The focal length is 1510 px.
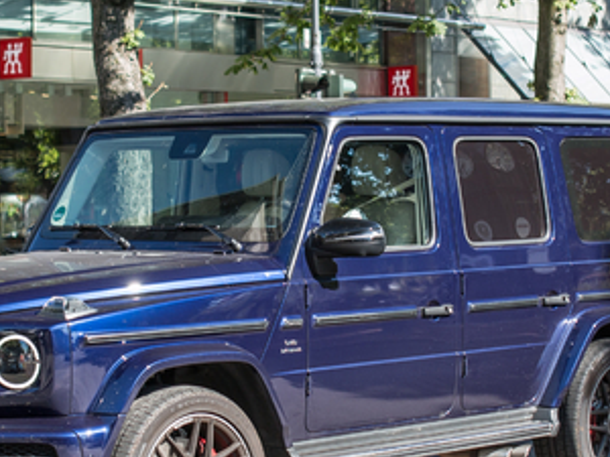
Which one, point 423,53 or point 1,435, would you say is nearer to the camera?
point 1,435

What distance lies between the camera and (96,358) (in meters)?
5.85

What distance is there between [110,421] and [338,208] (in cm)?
162

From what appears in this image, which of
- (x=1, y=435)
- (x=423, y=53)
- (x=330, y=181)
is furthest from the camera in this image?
(x=423, y=53)

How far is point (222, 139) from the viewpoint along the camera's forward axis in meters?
7.11

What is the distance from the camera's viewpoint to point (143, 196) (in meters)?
7.19

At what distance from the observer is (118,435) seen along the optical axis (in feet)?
19.2

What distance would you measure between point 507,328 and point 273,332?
155 cm

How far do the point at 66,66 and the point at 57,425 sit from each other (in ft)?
58.7

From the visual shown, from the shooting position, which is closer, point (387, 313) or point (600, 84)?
point (387, 313)

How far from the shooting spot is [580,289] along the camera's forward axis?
26.0 ft

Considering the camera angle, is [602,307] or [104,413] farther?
[602,307]

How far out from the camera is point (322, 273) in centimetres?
667

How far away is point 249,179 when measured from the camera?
6.95m

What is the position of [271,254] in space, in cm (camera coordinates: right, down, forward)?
(-15, 12, 663)

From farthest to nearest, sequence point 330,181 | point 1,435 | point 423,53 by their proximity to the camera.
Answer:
point 423,53 → point 330,181 → point 1,435

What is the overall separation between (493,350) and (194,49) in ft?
59.9

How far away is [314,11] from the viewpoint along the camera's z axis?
65.7ft

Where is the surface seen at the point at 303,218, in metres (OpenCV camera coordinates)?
(0.00, -0.05, 6.72)

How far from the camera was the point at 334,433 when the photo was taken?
263 inches

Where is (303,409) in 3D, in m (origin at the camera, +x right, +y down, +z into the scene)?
(0.00, 0.78, 6.54)

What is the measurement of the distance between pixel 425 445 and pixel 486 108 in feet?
5.98

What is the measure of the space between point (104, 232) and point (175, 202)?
0.36 meters
